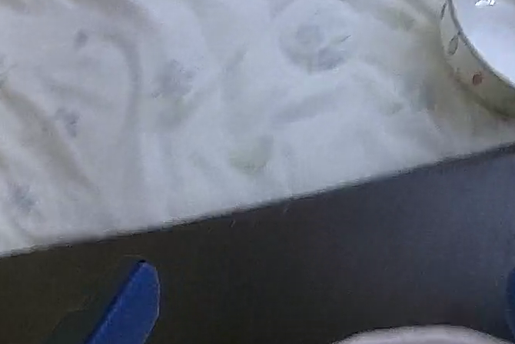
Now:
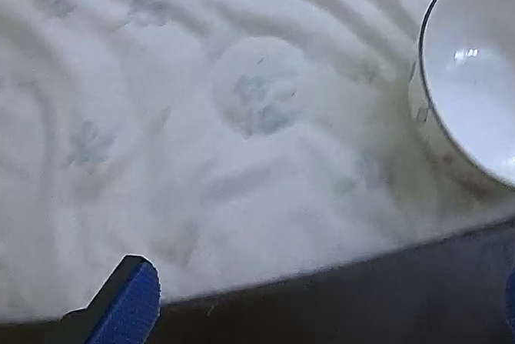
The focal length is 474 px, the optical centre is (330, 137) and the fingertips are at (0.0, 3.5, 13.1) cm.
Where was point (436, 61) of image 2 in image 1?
[462, 2]
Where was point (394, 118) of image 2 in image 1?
[429, 56]
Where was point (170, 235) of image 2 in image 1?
[246, 152]
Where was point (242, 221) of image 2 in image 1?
[307, 138]
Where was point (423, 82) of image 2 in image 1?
[452, 17]
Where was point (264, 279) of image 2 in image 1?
[328, 185]
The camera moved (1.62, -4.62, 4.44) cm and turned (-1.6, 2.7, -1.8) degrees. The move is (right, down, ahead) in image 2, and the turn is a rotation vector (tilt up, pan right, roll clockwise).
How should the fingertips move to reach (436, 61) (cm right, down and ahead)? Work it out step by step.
Same point in image 1: (462, 2)
Lens distortion: too large to triangulate
Estimated depth ≈ 24.5 cm
Right of the camera = (x − centre x) × depth ÷ focal length = (436 − 330) × 24.5 ÷ 474 = 5.5 cm
Down from the camera = (y − centre y) × depth ÷ focal length = (61 − 137) × 24.5 ÷ 474 = -3.9 cm
Offset = (right, down, depth) − fingertips = (5.5, -3.9, 24.5) − (0.0, 3.5, 13.1) = (5.5, -7.4, 11.4) cm
Between the fingers? no
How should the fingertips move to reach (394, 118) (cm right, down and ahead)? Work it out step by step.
Same point in image 1: (429, 56)
Lens distortion: small
Corrected for the turn = (429, 56) rotated by (1.6, -2.7, 1.8) degrees = (409, 46)
Shift in y = 46 − 118 = -72 px
Pixels from centre = 46 − 137 = -91 px
Depth = (focal length × move down − pixels from centre × move ahead) ÷ shift = (474 × (-4.62) − (-91) × 4.44) ÷ (-72) = (-2189.88 − (-404.04)) ÷ (-72) = -1785.84 ÷ (-72) = 24.8 cm
Right of the camera = (x − centre x) × depth ÷ focal length = (394 − 330) × 24.8 ÷ 474 = 3.3 cm
Down from the camera = (y − centre y) × depth ÷ focal length = (118 − 137) × 24.8 ÷ 474 = -1.0 cm
Offset = (right, down, depth) − fingertips = (3.3, -1.0, 24.8) − (0.0, 3.5, 13.1) = (3.3, -4.5, 11.7) cm
Between the fingers? no
